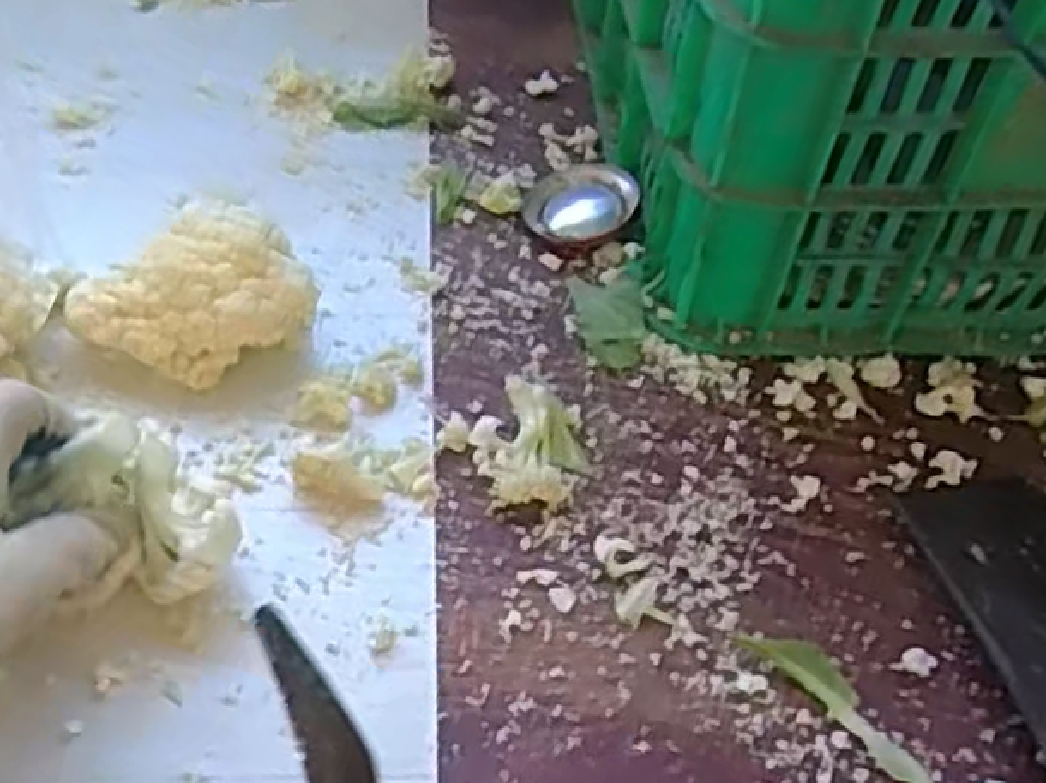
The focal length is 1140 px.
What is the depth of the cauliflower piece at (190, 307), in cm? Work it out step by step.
Edges: (97, 346), (272, 223)
Actual size: about 10.6 cm
Size in the image = sqrt((272 - 97)^2 + (346 - 223)^2) = 214 px
Distance = focal length * actual size / size in the image = 1140 * 10.6 / 214 = 56.5 cm
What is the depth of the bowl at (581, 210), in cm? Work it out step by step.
Edges: (522, 206), (640, 205)
Actual size: about 6.8 cm
Size in the image = sqrt((640 - 522)^2 + (206 - 205)^2) = 118 px
Distance = focal length * actual size / size in the image = 1140 * 6.8 / 118 = 65.7 cm
